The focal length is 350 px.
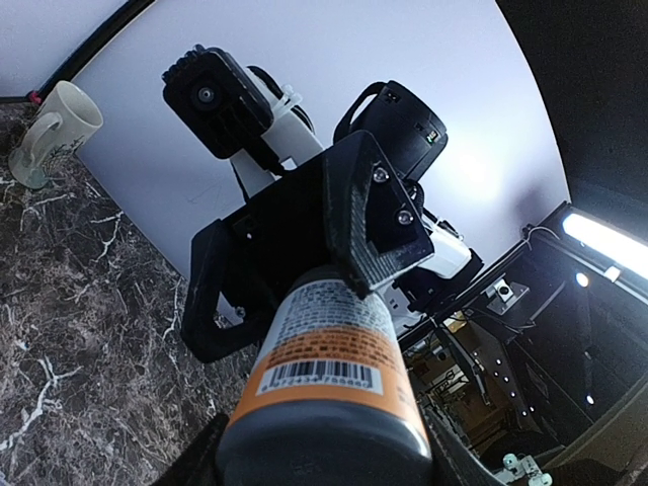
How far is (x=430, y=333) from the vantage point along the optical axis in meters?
0.889

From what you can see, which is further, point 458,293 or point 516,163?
point 516,163

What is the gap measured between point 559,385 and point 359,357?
18.641ft

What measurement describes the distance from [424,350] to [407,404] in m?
0.938

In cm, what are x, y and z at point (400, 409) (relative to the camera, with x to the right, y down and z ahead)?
(1.8, 3.5, 6.7)

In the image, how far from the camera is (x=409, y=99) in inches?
8.34

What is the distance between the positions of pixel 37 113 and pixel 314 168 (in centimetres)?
42.7

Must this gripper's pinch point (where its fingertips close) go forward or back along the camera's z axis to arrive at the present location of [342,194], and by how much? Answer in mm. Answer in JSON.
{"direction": "forward", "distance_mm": 25}

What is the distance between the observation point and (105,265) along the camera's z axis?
18.03 inches

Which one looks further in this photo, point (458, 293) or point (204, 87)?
point (458, 293)

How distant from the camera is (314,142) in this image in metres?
0.181

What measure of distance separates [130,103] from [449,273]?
0.651 m

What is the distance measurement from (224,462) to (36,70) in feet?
2.410

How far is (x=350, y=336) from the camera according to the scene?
9.2 centimetres

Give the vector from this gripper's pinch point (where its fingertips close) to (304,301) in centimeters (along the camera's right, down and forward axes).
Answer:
(-0.6, -3.4, 2.8)

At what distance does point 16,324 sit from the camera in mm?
257

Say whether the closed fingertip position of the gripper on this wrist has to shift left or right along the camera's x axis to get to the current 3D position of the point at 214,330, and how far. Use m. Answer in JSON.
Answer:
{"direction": "left", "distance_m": 0.041}

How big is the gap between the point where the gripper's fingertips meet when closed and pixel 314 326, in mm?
31

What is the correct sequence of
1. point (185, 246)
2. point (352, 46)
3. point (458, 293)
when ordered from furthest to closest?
1. point (185, 246)
2. point (352, 46)
3. point (458, 293)

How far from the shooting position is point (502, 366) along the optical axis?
5.053 meters

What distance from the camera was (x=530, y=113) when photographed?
0.721 meters

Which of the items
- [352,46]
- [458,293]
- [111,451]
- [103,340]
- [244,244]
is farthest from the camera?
[352,46]

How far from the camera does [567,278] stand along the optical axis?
0.694 m

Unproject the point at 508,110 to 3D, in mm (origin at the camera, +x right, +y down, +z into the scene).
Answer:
(470, -324, 711)

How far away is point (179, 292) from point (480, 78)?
2.589ft

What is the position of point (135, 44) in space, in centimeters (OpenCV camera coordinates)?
(-35.9, -40.0, 55.1)

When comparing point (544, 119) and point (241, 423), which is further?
point (544, 119)
